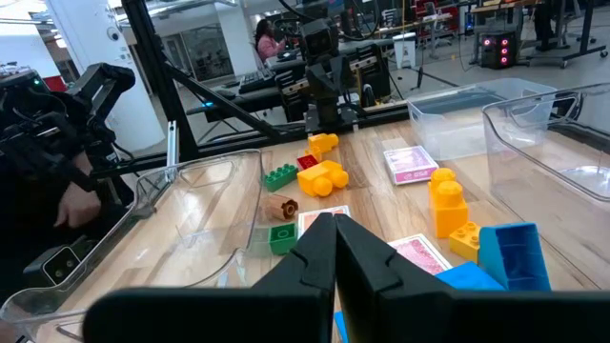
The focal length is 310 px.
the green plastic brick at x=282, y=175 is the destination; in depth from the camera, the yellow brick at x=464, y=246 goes farther
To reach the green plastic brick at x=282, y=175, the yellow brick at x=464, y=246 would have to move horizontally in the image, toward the left.
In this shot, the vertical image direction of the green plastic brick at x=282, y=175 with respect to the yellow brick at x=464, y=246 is up.
